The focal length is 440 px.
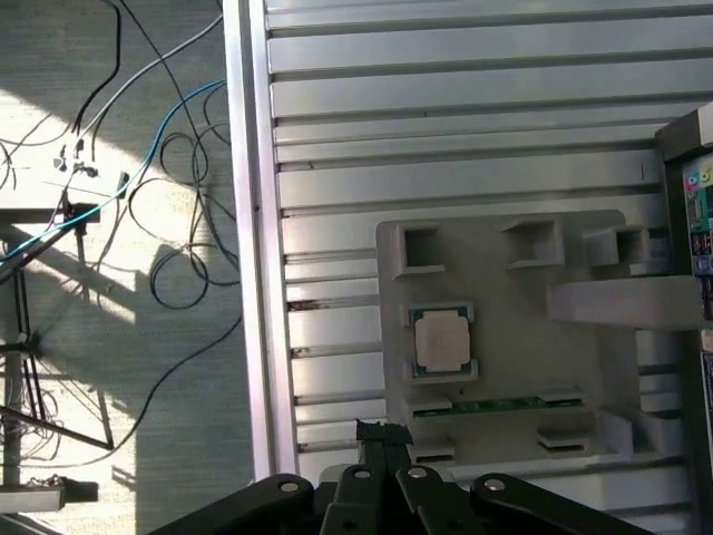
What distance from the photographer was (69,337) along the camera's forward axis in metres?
1.189

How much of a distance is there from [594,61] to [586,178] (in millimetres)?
106

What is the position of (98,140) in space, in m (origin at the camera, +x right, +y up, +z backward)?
(-0.711, 0.369, -1.213)

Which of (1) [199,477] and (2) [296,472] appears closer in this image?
(2) [296,472]

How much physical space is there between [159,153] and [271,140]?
98.5 cm

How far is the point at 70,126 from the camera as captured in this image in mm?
1213

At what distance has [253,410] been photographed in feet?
1.205

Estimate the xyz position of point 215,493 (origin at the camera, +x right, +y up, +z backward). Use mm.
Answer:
(-374, -589, -1178)

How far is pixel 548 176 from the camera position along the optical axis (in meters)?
0.383

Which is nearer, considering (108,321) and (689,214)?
(689,214)

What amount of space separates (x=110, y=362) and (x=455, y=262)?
1.138m

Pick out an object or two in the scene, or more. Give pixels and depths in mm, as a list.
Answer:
- green memory stick [490, 407]: 355 mm
- floor [124, 167]: 1212 mm
- cpu [445, 340]: 353 mm

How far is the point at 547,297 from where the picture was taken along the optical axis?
0.371 metres

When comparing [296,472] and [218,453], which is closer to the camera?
[296,472]

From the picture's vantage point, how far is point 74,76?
48.06 inches

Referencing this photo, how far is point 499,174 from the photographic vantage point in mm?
382

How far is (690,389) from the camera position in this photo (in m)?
0.367

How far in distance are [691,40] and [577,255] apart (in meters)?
0.223
